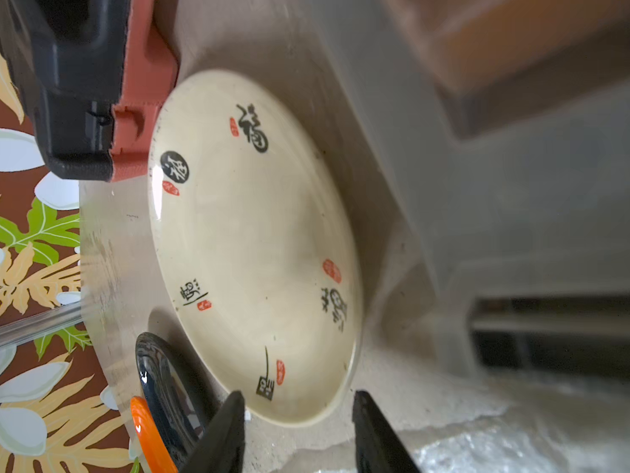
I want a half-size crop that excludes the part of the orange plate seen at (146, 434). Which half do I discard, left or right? Left.
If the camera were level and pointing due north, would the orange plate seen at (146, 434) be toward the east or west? West.
